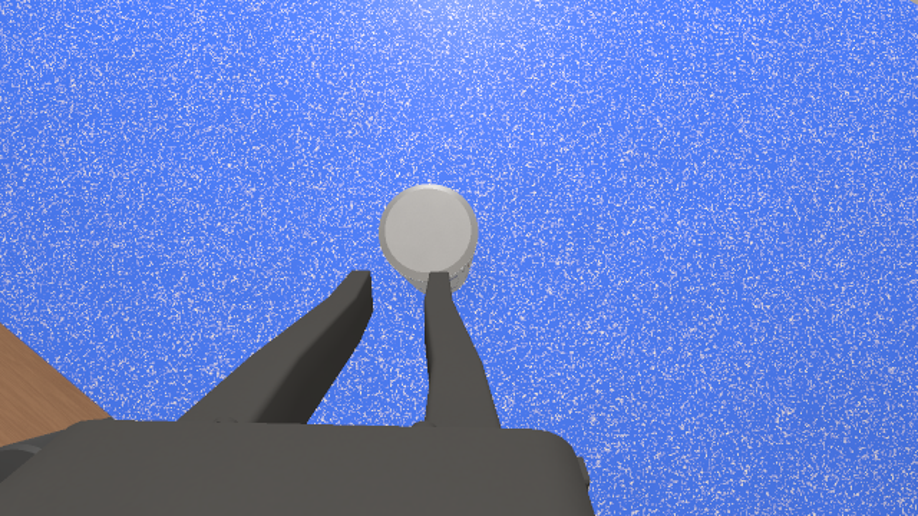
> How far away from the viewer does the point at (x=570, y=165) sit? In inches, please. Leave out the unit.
14.2
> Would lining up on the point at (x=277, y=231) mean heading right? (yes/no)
No.
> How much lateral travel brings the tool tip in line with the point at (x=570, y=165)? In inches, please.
4.6 to the right
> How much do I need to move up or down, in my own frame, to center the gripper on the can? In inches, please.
0.1 up
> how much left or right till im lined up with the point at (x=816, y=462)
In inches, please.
12.0 to the right
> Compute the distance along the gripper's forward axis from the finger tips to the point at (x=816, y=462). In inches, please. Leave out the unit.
4.2
